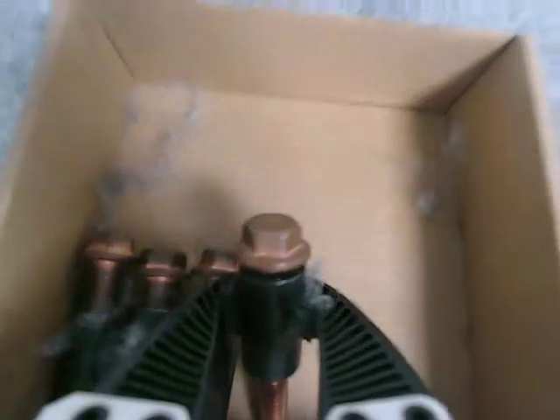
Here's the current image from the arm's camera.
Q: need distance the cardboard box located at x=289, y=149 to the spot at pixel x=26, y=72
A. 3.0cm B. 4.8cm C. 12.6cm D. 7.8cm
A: C. 12.6cm
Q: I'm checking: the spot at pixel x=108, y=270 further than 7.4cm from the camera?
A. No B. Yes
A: B. Yes
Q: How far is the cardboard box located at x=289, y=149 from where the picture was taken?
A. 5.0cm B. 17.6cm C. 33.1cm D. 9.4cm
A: B. 17.6cm
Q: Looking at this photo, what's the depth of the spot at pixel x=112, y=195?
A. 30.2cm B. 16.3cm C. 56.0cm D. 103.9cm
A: B. 16.3cm
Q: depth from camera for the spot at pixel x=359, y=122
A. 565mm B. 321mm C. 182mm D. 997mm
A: C. 182mm
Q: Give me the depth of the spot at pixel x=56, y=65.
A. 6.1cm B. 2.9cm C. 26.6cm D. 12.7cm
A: D. 12.7cm
